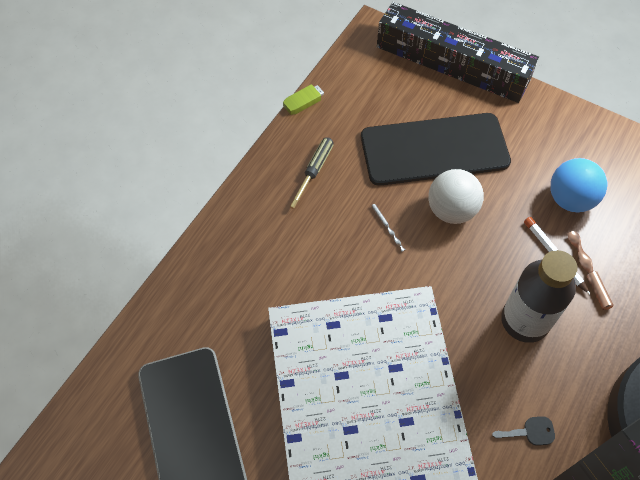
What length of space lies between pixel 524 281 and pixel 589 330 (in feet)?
0.40

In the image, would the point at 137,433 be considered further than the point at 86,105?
No

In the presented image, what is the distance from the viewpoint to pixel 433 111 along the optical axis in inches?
34.11

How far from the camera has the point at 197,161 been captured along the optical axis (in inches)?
70.67

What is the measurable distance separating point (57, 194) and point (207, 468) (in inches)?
48.91

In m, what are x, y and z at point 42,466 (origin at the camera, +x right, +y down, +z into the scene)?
(-0.251, 0.205, 0.674)

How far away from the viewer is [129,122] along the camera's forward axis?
1851mm

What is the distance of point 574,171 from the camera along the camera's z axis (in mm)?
761

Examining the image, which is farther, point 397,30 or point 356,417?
point 397,30

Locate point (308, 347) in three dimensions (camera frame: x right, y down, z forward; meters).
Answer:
(-0.011, 0.102, 0.705)

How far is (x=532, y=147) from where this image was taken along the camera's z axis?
84.2 cm

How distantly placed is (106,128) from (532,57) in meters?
1.26

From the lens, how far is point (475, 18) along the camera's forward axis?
2.02 meters

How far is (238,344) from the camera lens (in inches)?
28.71

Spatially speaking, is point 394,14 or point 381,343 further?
point 394,14

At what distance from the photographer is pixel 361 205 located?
0.81m

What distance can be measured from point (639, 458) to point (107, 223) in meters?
1.43
